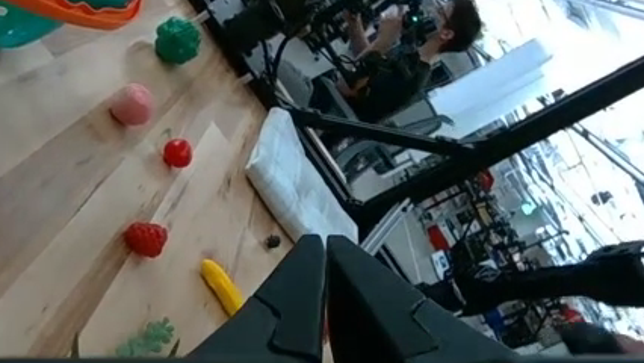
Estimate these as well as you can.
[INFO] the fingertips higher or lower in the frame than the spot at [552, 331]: higher
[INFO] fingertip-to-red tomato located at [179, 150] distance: 337 mm
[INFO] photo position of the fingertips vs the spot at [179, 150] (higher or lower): lower
